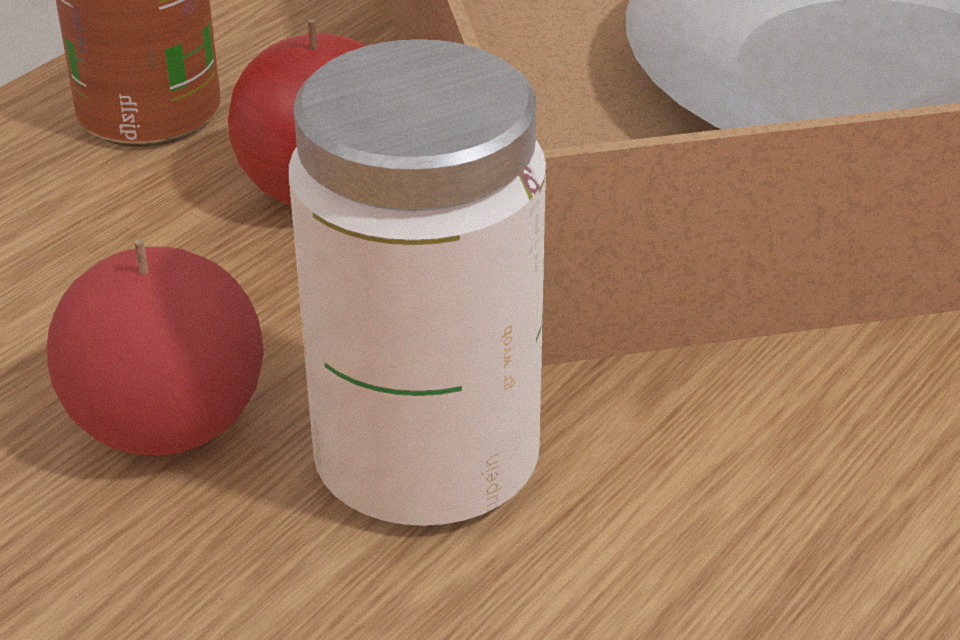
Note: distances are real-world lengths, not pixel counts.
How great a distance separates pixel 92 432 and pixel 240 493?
0.144 feet

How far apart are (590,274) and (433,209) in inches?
4.39

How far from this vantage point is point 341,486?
467 millimetres

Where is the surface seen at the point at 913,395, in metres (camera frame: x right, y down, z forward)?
(0.129, 0.022, 0.514)

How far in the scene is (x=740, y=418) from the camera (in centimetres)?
50.6

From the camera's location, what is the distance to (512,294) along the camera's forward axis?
42.8 cm

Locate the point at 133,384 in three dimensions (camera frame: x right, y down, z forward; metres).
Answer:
(-0.092, 0.017, 0.459)

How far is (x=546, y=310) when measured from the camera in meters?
0.512

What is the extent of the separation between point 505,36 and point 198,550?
288 mm

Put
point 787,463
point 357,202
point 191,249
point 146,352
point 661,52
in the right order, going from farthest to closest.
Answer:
point 661,52 > point 191,249 > point 787,463 > point 146,352 > point 357,202

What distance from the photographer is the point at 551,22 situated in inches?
27.07

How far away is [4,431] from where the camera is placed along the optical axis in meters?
0.503

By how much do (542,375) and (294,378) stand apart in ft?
0.245

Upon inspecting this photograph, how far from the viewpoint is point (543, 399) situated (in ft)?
1.683

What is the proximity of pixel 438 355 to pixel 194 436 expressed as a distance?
0.283 feet

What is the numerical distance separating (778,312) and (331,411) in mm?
155

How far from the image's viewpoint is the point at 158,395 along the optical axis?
46.1cm

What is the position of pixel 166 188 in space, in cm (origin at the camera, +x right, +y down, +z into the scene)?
(-10.9, -4.6, 60.2)

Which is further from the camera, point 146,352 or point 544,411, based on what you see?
point 544,411

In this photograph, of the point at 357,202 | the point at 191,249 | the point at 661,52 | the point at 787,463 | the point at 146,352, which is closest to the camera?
the point at 357,202

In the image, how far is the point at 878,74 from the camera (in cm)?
64.7

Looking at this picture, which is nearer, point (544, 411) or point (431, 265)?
point (431, 265)
